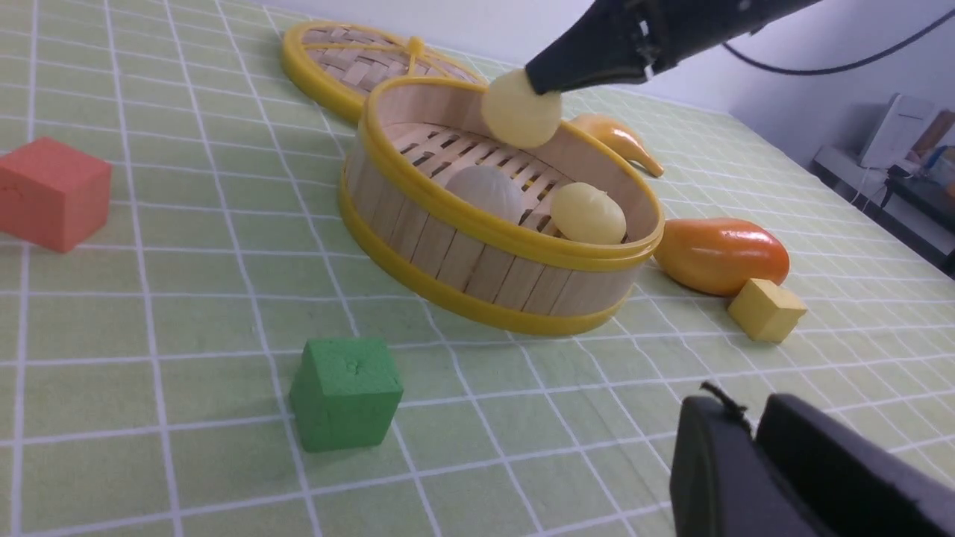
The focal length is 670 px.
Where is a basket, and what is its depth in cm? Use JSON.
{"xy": [532, 282], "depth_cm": 38.5}
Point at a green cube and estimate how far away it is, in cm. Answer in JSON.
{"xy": [346, 394], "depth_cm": 27.0}
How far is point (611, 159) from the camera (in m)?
0.53
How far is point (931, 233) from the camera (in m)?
1.29
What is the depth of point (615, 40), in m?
0.41
